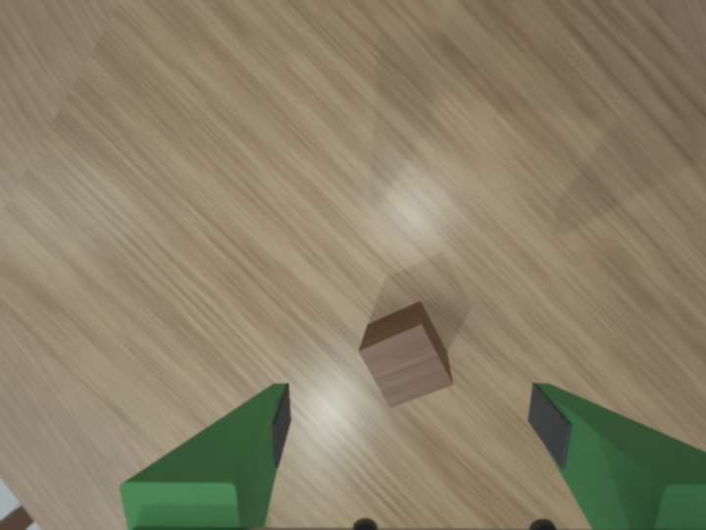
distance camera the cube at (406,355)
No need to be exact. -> 0.17 m
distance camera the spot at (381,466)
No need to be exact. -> 0.22 m
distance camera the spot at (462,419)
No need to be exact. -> 0.20 m
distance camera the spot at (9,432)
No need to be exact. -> 0.28 m
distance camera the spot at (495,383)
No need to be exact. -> 0.20 m
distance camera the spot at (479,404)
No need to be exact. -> 0.20 m
